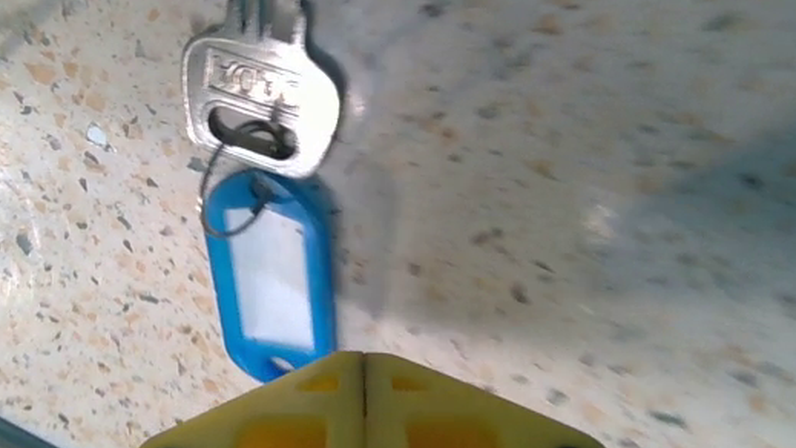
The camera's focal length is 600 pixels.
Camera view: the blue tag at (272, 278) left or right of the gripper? left
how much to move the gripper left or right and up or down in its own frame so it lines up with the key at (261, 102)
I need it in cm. left 1.6cm; up 4.0cm
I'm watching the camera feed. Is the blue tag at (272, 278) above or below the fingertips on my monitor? above
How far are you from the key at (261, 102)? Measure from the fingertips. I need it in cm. 4.6cm
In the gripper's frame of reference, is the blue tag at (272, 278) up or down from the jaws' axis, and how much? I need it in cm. up 0.8cm
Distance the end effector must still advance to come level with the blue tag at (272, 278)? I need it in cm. 1.6cm
